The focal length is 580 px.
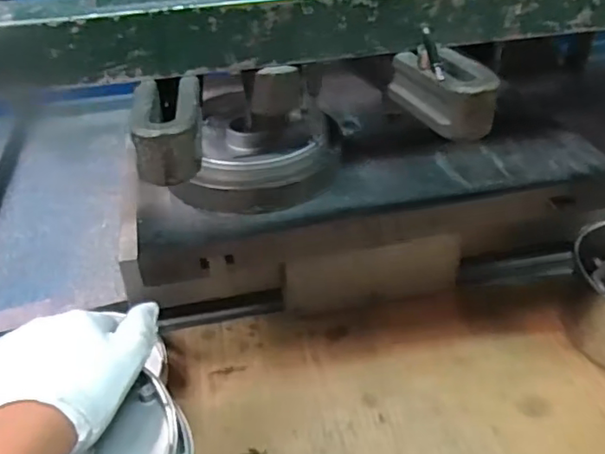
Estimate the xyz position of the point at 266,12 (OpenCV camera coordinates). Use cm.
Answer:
(-1.8, -10.5, 27.6)

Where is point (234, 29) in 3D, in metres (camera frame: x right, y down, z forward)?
(-0.034, -0.097, 0.278)

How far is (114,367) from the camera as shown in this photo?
33.2cm

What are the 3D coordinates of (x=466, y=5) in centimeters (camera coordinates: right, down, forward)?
(8.5, -11.5, 29.6)

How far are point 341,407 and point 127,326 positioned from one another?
236 mm

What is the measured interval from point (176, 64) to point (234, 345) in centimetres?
36.2

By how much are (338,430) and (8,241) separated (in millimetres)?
711

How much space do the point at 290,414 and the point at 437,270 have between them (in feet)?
0.672

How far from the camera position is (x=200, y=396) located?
53.3 centimetres

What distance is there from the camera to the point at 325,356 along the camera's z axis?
1.879 ft

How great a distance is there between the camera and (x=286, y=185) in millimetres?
474

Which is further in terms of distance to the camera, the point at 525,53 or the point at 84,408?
the point at 525,53

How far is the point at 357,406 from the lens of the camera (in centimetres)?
52.8

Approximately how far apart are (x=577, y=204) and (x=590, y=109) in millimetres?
297

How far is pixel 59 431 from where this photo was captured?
29.6 cm

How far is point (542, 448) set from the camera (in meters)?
0.501

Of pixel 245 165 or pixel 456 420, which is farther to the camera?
pixel 456 420

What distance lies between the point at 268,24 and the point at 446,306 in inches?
17.23

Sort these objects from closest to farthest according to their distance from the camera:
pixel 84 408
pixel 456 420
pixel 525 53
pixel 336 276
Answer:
pixel 84 408 < pixel 456 420 < pixel 336 276 < pixel 525 53

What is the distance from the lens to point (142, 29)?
26.9 centimetres

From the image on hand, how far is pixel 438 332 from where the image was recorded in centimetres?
60.4

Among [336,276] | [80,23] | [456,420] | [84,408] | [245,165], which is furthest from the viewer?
[336,276]

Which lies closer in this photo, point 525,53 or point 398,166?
point 398,166
